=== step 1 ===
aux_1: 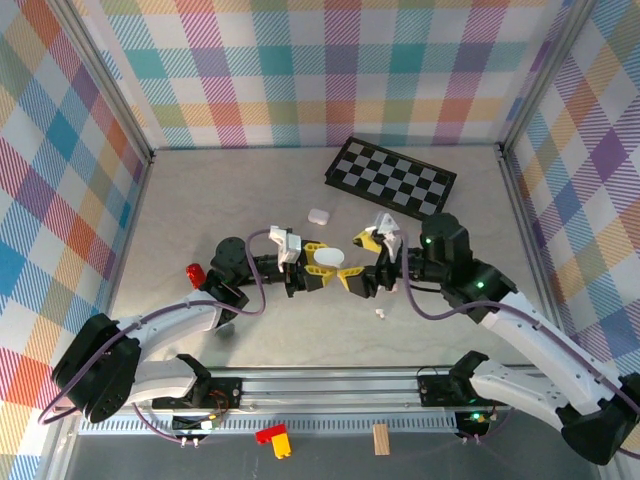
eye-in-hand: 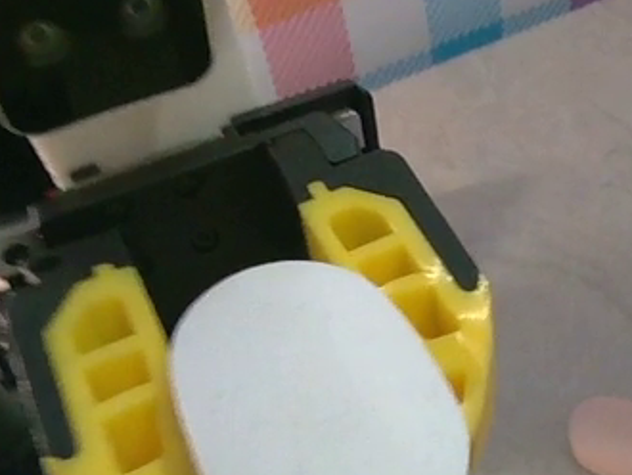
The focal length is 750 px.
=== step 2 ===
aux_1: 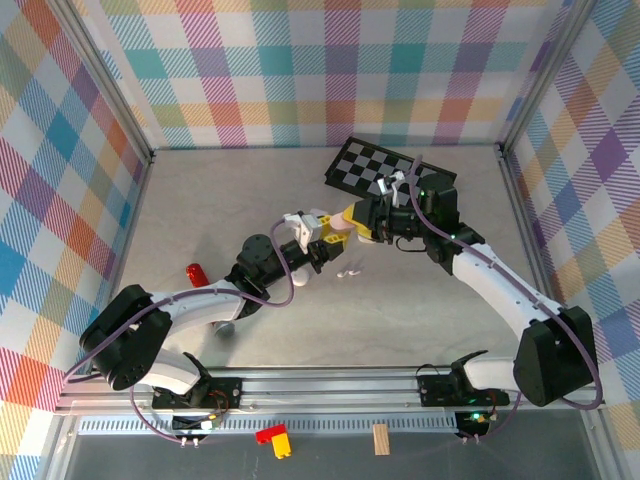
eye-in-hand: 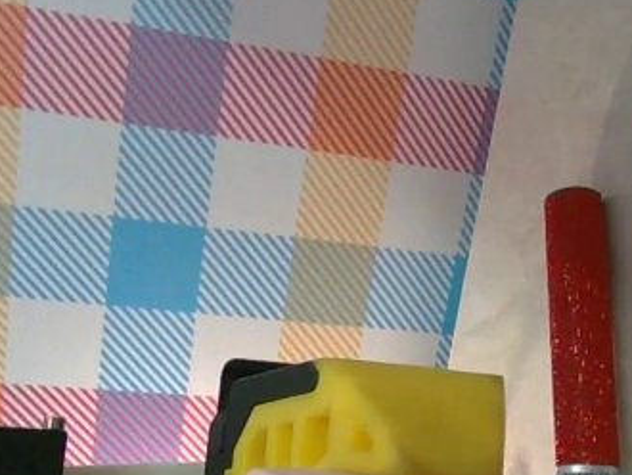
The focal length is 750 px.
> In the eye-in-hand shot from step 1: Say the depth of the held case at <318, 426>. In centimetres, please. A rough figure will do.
11
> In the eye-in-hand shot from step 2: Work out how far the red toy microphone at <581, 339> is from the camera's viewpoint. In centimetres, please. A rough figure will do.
47
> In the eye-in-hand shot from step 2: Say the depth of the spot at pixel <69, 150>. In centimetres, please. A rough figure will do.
70
